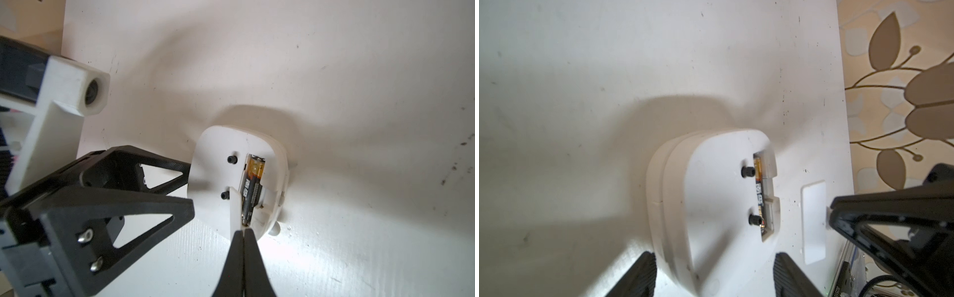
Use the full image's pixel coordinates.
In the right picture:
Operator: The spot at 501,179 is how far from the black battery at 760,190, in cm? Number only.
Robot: 13.7
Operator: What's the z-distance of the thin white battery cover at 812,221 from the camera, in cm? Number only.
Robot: 29.4
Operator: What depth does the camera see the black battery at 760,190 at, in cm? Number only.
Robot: 14.5
